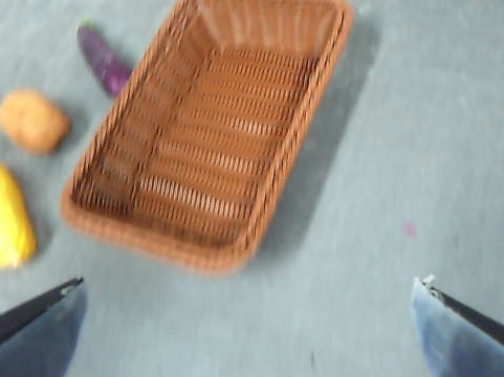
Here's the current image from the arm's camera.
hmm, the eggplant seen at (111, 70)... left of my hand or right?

Left.

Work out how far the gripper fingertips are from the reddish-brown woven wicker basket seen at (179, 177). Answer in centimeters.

34.1 centimeters.

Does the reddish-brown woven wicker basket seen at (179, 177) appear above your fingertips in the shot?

Yep.

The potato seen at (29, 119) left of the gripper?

Yep.

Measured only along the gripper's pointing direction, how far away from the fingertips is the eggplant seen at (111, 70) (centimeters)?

40.2 centimeters.

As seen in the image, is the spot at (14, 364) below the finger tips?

Yep.

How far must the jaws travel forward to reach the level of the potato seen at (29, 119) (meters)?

0.371 meters.

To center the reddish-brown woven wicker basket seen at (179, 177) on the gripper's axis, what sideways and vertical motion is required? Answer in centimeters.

7.9 centimeters to the left, 7.5 centimeters down.

